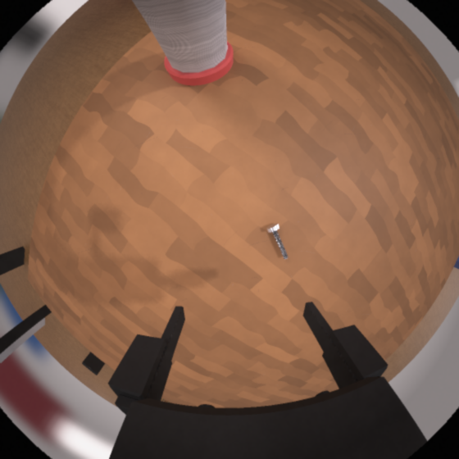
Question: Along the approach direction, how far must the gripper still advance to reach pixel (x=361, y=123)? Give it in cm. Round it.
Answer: 10 cm in the pointing direction.

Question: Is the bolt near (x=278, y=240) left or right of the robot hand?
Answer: Right, I think.

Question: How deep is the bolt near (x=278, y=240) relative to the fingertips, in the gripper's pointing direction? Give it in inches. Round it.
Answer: Estimated 4 in.

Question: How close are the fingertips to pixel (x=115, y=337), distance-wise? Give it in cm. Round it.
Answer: I'd put it at 31 cm.

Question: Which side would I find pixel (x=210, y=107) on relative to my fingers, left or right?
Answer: Going by the photo, left.

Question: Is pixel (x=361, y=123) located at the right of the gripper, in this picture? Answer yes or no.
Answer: yes

